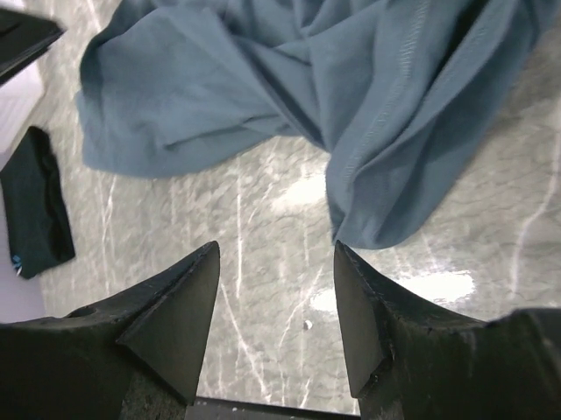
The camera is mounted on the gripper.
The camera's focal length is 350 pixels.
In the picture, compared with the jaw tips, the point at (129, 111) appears higher.
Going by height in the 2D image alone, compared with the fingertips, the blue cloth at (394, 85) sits higher.
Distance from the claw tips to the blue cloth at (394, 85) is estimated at 9.7 centimetres.
